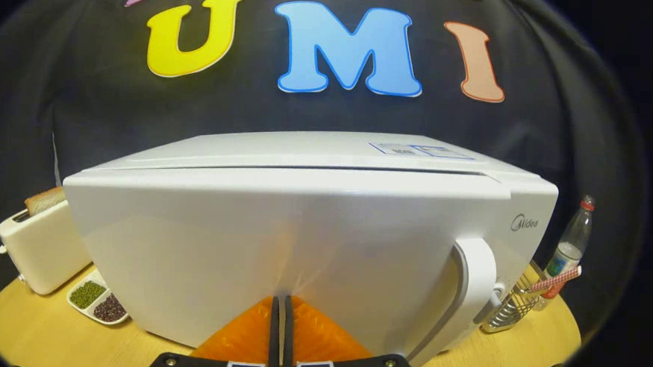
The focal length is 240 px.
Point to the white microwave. (311, 237)
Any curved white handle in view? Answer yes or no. Yes
